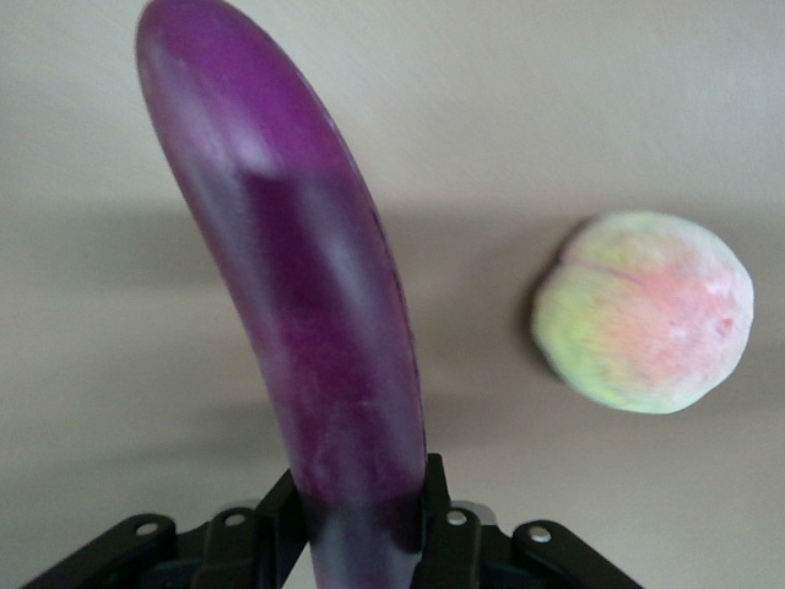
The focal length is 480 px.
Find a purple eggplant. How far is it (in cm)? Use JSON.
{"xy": [274, 189], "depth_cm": 9.1}
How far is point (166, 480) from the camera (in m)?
0.202
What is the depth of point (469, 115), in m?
0.184
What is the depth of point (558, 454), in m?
0.244
